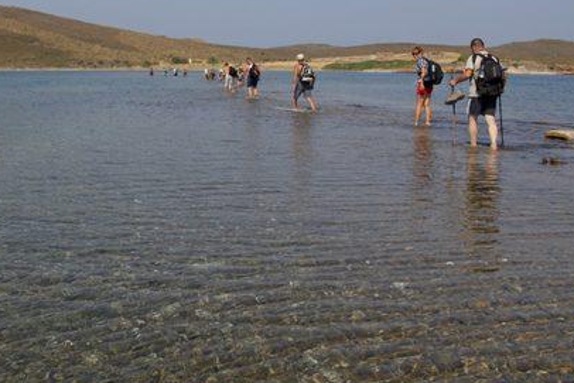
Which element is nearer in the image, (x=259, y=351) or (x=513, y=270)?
(x=259, y=351)

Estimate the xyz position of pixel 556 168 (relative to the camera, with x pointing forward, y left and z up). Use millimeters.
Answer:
(16145, -5963, 518)

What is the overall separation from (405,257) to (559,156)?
472 inches

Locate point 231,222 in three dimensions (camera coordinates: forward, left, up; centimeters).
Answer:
(987, 79, -44)

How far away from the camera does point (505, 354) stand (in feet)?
18.6

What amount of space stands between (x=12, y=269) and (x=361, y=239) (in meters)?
4.21

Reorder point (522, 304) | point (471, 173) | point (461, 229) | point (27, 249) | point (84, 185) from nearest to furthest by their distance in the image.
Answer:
point (522, 304) → point (27, 249) → point (461, 229) → point (84, 185) → point (471, 173)

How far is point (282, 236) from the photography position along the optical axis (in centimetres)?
912

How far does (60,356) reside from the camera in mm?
5399

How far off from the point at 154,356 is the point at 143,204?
5748 millimetres

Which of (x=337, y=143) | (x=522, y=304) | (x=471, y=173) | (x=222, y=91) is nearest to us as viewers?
(x=522, y=304)

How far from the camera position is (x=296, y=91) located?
34.3 m

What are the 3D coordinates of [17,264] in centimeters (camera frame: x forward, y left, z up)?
(766, 299, -82)

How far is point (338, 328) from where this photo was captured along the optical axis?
608 centimetres

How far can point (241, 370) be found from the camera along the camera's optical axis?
17.3 ft

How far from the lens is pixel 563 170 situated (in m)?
15.9

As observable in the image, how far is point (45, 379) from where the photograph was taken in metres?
5.05

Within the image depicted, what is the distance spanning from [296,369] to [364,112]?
99.4 ft

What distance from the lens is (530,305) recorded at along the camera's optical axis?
6762 millimetres

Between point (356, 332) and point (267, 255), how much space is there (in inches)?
95.2

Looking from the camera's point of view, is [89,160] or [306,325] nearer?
[306,325]

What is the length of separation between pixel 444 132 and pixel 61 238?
60.0 ft

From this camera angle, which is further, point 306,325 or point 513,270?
point 513,270
